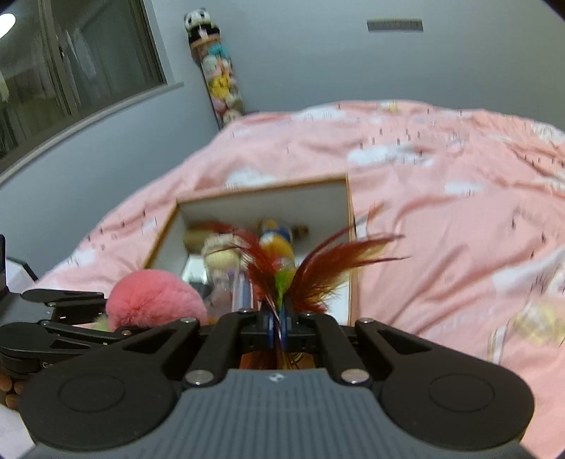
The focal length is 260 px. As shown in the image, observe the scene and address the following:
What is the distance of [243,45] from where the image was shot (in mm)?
1804

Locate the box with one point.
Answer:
(349,211)

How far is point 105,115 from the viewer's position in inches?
48.82

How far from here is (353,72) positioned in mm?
1705

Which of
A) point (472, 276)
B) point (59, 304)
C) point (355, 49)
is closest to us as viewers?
point (59, 304)

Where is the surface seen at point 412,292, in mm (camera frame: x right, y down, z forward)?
(159, 65, 284)

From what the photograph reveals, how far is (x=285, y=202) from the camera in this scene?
0.406 meters

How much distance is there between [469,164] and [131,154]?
1.774 metres

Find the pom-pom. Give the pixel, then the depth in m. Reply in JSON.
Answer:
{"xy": [155, 300], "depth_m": 0.160}

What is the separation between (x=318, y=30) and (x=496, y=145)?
65.43 inches

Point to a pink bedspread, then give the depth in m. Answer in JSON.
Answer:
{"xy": [441, 211], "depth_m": 0.350}

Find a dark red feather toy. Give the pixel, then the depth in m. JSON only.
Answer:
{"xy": [317, 268], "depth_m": 0.136}

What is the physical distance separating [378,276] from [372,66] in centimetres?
195.3

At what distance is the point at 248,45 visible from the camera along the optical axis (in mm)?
1796

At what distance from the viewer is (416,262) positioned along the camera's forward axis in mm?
309

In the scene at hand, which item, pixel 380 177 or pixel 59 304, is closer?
pixel 59 304

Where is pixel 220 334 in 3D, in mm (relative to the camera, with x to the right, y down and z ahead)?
(-18, 30, 77)

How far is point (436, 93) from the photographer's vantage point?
1545 millimetres

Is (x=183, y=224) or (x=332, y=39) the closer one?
(x=183, y=224)

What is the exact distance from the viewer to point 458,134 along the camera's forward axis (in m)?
0.689

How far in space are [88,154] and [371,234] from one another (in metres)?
1.549
